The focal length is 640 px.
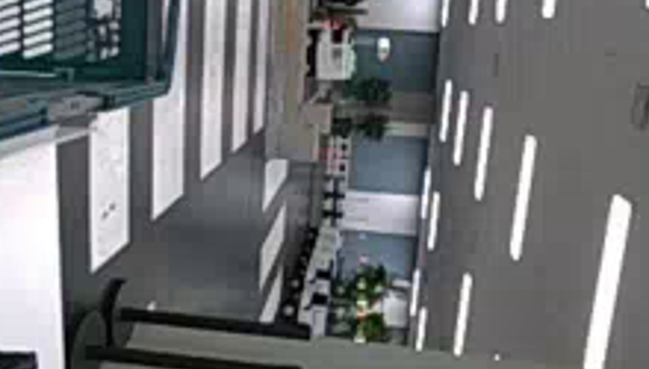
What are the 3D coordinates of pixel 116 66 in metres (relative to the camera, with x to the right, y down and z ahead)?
(-0.159, -0.090, 0.476)

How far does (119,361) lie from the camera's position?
2454 mm

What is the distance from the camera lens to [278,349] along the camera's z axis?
314.8 centimetres

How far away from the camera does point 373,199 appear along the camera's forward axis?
1212.3cm

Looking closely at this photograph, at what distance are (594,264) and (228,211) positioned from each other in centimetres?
271.1

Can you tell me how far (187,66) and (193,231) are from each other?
1.088 meters

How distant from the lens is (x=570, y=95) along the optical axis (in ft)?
17.527

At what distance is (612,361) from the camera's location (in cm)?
406.9

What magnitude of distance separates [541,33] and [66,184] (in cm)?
531.9

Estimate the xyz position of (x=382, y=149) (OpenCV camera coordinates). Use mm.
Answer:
(1043, -665, 12049)

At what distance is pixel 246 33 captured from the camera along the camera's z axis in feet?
17.119

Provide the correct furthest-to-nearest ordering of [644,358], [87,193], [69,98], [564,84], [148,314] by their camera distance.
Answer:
[564,84], [644,358], [148,314], [87,193], [69,98]

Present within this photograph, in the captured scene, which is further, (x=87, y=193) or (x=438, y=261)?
(x=438, y=261)

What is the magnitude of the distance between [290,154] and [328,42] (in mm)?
2824

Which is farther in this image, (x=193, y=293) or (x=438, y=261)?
(x=438, y=261)

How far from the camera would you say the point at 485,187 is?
840.7 cm

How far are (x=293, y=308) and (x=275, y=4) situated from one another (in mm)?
4679

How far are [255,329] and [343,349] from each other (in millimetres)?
535

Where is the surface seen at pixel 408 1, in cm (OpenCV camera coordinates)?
(150.9, -334.3, 1173.4)

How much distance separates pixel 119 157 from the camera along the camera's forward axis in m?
2.748

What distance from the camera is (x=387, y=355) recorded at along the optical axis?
10.228 ft

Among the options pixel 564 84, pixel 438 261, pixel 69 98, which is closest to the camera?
pixel 69 98
